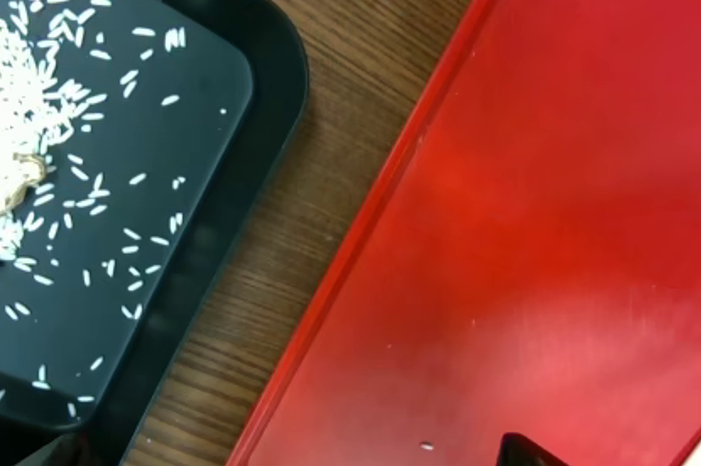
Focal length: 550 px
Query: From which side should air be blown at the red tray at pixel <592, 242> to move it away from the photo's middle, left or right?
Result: left
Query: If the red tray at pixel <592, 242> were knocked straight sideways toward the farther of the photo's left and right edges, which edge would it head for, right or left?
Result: left
